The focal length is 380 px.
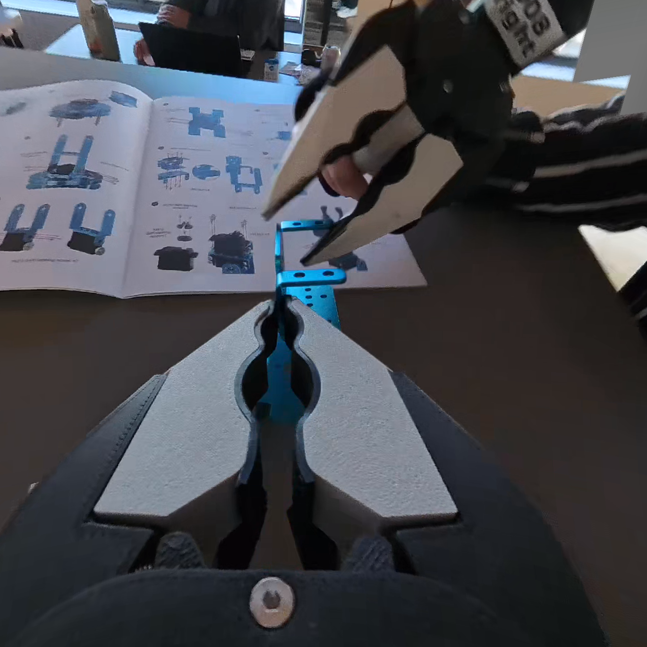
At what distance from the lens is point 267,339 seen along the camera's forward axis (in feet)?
0.39

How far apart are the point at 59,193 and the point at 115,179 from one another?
44 mm

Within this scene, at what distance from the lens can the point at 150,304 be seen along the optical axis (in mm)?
232

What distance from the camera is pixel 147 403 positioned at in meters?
0.08

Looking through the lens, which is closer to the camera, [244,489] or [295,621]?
[295,621]

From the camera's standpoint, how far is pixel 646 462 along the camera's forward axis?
0.22m

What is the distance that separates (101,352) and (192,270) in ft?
0.26

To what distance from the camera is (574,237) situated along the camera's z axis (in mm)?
354

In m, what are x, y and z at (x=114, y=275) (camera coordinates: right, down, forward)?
(-0.140, -0.032, 0.239)

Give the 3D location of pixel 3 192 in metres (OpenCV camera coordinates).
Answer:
(-0.240, -0.097, 0.261)

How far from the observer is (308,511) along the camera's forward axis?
73 mm

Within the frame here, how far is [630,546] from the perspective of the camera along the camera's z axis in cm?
19.2

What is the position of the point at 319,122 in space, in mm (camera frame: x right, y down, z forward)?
(-3, -86, 168)

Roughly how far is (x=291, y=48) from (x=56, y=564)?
3193 mm

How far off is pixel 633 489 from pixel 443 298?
14.4 centimetres

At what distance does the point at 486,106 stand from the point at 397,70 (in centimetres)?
5.5

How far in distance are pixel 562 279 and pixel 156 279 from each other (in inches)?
11.78

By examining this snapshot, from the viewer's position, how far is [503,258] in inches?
12.57

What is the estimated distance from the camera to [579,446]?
22.2 cm
